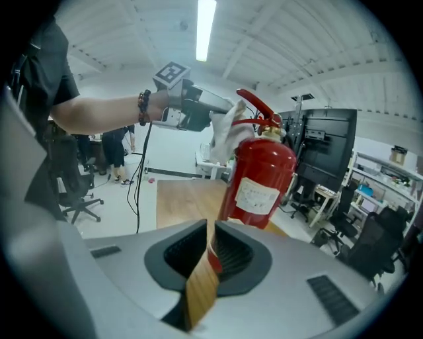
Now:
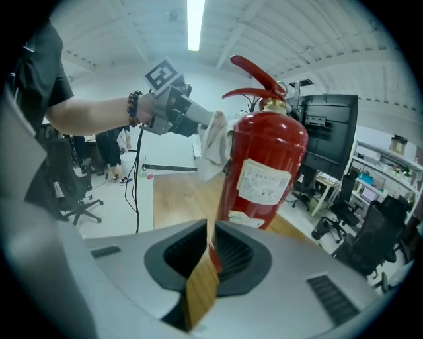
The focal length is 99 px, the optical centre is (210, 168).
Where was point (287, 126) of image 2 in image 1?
[277, 153]
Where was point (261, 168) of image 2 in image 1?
[254, 185]
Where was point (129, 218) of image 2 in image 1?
[129, 220]
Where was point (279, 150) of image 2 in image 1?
[270, 172]
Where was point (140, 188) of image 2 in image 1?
[142, 191]
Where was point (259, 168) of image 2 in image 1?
[253, 185]
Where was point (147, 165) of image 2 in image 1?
[149, 169]
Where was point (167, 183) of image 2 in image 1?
[170, 188]
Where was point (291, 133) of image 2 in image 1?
[281, 159]
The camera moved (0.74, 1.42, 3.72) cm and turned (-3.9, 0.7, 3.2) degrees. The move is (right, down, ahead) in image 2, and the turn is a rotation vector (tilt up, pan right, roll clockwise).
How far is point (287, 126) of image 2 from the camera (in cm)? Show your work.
In image 1: (277, 153)
Lens distortion: too large to triangulate
Depth by eye ~ 10.2 cm
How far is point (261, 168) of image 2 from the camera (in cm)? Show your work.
In image 1: (254, 185)
Lens distortion: small
Corrected for the turn = (254, 185) rotated by (3.9, -0.7, -3.2) degrees = (253, 176)
Shift in x = 253 - 261 = -8 px, too small to triangulate
Depth by eye ~ 12.3 cm
